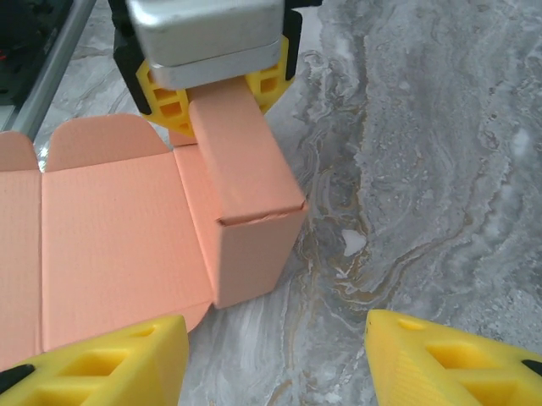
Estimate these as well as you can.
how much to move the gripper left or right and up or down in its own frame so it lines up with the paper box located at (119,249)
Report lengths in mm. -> To line the gripper up with the paper box located at (119,249) in its own frame, it should move 100 millimeters to the left and 47 millimeters down.
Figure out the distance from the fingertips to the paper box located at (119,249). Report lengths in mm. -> Measured from the fingertips, the paper box is 157 millimeters away.
